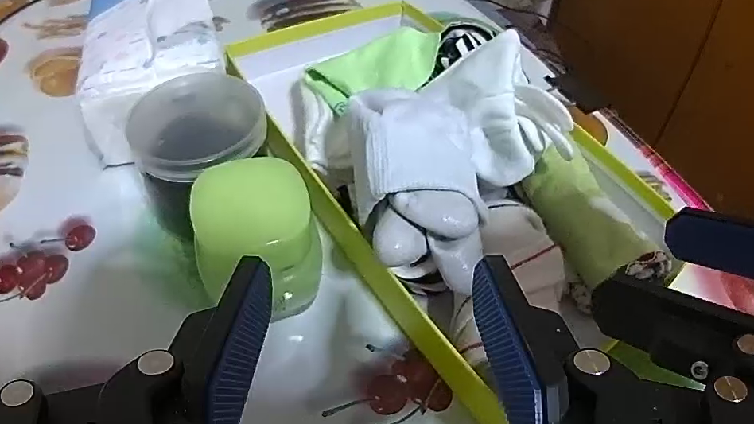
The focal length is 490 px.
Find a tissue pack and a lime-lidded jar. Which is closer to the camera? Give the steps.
Tissue pack: at (152, 32), depth ≈ 24.8 cm
Lime-lidded jar: at (249, 208), depth ≈ 18.4 cm
Compare the depths: 18.4 < 24.8
Answer: lime-lidded jar
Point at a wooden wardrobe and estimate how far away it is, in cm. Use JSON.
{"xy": [752, 14], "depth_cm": 67.3}
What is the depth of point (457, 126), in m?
0.21
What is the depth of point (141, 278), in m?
0.22
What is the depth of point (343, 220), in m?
0.22
